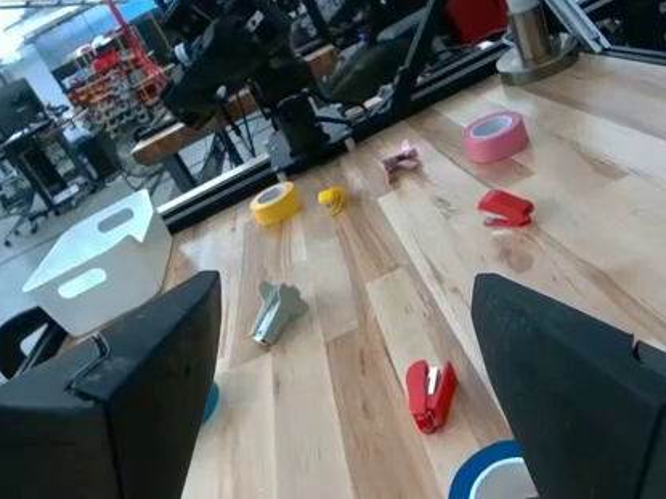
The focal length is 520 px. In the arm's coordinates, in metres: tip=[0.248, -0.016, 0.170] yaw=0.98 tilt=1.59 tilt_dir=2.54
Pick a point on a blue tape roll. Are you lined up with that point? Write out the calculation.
Blue tape roll: pixel (501, 451)
Where the gripper would land if lowered vertically: below the image
Error right in the image: about 0.012 m
Error up in the image: about 0.085 m
Image right, in the arm's axes = (cos(yaw), sin(yaw)) = (cos(0.98), sin(0.98)) = (0.557, 0.830)
Image up, in the arm's axes = (-sin(yaw), cos(yaw)) = (-0.830, 0.557)
Move = error right * image right + error up * image up = 0.012 * (0.557, 0.830) + 0.085 * (-0.830, 0.557) = (-0.064, 0.057) m
New position = tip + move = (0.248, -0.016) + (-0.064, 0.057) = (0.184, 0.041) m
Distance to move = sqrt((-0.064)^2 + 0.057^2) = 0.086 m
Lined up (within 0.02 m)? 0.086 >= 0.02, so no
